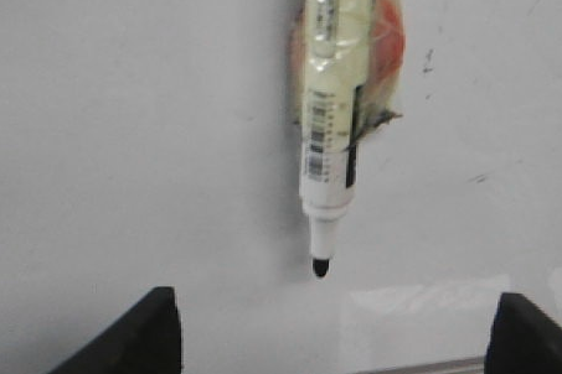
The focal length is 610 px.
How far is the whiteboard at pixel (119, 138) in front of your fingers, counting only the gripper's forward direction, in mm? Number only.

62

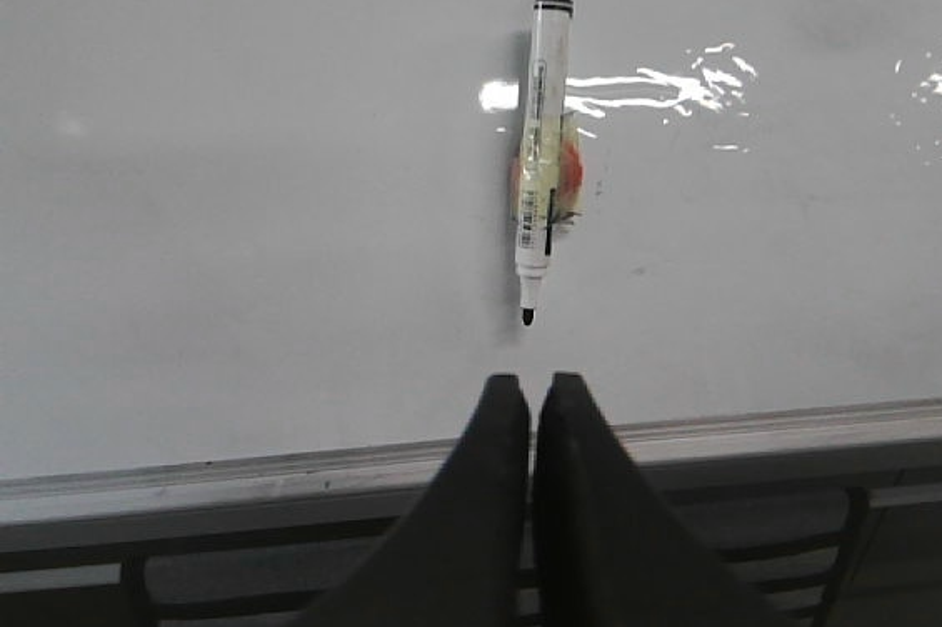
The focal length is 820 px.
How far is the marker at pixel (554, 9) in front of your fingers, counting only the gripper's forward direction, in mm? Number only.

231

